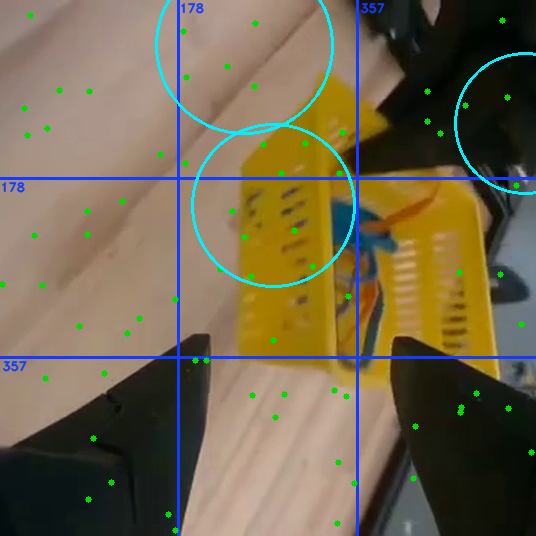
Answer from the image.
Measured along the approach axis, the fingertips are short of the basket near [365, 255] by 137 millimeters.
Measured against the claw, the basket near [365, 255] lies right.
